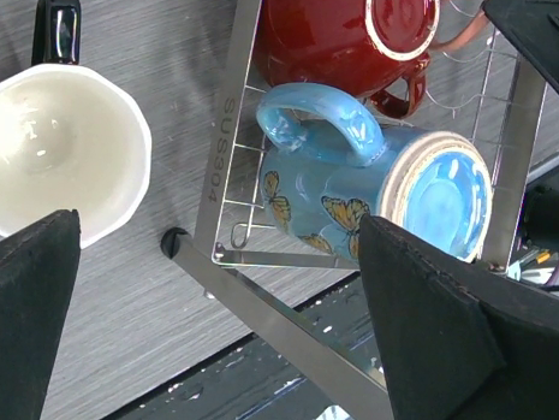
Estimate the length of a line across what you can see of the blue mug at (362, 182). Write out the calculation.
Real size ≈ 13.1 cm
Opposite edges: (272, 149), (486, 229)
Size in pixels = sqrt((486 - 272)^2 + (229 - 149)^2) = 228 px
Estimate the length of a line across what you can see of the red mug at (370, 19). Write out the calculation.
Real size ≈ 9.9 cm
Opposite edges: (264, 0), (434, 32)
Size in pixels = sqrt((434 - 264)^2 + (32 - 0)^2) = 173 px
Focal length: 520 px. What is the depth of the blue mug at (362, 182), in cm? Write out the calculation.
Distance = focal length * real size / size in pixels = 520 * 13.1 / 228 = 29.9 cm
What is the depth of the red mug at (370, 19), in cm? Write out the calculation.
Distance = focal length * real size / size in pixels = 520 * 9.9 / 173 = 29.8 cm
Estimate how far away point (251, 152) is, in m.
0.37
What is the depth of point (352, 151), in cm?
27.2
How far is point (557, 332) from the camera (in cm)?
6.1
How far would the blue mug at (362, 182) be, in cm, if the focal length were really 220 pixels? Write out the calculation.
Distance = focal length * real size / size in pixels = 220 * 13.1 / 228 = 12.6 cm
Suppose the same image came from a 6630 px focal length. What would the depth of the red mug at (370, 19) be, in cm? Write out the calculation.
Distance = focal length * real size / size in pixels = 6630 * 9.9 / 173 = 379.4 cm
